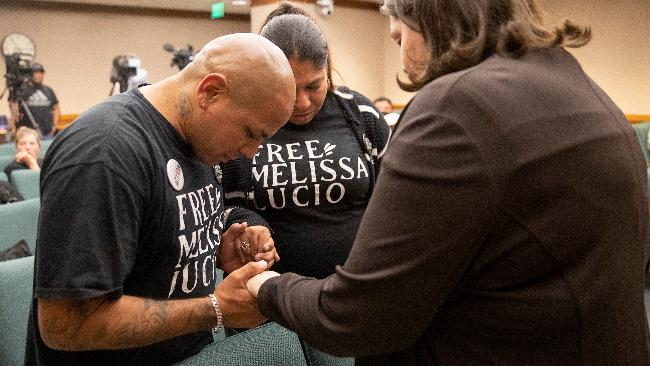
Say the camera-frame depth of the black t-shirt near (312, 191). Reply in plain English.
About 186 cm from the camera.
